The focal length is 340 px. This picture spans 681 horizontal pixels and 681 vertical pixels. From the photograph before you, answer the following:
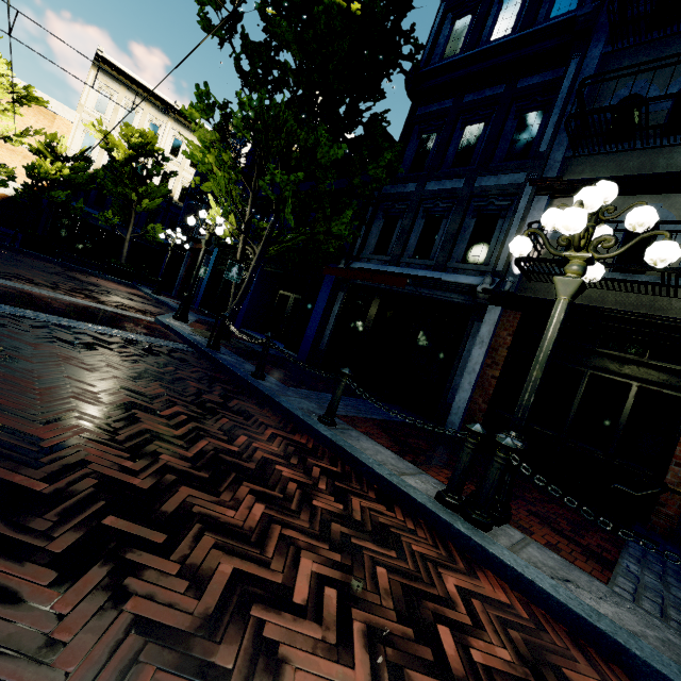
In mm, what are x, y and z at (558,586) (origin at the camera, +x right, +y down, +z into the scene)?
(1665, 1885, 2605)

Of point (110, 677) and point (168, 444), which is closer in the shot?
point (110, 677)

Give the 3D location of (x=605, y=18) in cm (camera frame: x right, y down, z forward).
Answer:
(614, -744, 787)

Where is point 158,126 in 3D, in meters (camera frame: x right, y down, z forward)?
(-13.87, -16.29, 25.88)

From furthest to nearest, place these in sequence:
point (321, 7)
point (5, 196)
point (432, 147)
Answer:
1. point (5, 196)
2. point (432, 147)
3. point (321, 7)

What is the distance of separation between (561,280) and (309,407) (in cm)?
382

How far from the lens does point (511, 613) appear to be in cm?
235

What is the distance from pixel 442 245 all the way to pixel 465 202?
125cm

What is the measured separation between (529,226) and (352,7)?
6081mm

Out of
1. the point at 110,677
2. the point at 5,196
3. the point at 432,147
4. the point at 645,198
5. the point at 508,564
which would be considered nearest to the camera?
the point at 110,677

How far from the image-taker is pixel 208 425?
12.2 ft

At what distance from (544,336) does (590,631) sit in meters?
2.42

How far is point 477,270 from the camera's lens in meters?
8.67

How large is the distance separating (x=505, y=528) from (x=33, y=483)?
387 cm

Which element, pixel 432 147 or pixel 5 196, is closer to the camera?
pixel 432 147

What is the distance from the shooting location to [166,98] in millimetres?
25406

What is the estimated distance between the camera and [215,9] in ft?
27.0

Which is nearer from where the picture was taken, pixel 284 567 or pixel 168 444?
pixel 284 567

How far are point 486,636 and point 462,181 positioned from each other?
32.8 feet

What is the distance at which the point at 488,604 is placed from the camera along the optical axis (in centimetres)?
236

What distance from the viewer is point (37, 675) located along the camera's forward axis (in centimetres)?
114

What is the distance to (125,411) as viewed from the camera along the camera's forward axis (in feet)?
11.0

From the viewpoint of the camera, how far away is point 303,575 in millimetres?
2012
